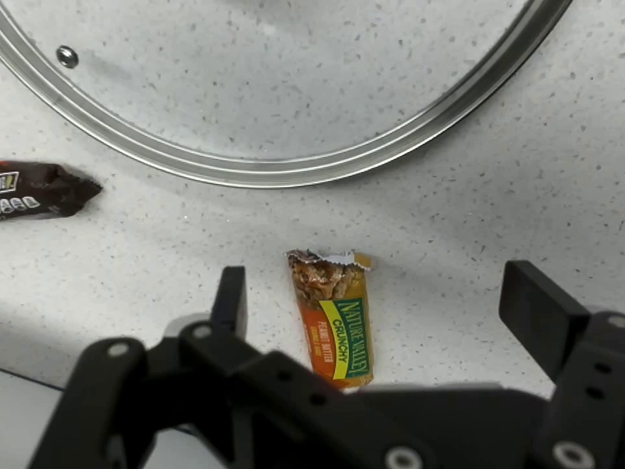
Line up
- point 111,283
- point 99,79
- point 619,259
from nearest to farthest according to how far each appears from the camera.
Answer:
point 99,79 < point 619,259 < point 111,283

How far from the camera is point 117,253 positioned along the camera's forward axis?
0.981 ft

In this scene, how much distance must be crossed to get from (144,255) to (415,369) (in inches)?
8.00

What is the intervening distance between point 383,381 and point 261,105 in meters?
0.22

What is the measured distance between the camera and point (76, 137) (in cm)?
25.3

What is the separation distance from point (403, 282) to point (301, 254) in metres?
0.07

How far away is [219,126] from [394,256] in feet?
0.42

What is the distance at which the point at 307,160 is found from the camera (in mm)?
251

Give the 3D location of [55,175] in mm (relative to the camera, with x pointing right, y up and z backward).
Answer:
(-136, 31, -244)

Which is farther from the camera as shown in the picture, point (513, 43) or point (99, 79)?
point (99, 79)

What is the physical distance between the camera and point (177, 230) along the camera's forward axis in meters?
0.29

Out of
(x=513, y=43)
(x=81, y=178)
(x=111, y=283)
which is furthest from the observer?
(x=111, y=283)

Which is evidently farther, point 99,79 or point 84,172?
point 84,172

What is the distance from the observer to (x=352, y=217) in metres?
0.27

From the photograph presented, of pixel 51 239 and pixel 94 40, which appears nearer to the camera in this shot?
pixel 94 40

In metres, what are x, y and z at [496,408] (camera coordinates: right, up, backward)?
(0.034, -0.032, -0.091)

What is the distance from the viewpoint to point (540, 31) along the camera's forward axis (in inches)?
8.26

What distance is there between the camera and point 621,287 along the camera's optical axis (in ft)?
0.95

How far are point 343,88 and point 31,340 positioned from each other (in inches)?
11.92

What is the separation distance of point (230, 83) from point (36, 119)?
111 millimetres

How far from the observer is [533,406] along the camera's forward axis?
92 mm

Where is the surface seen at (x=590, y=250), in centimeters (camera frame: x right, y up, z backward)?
(15.5, -0.9, -27.7)

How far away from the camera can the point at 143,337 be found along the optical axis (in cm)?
34.3
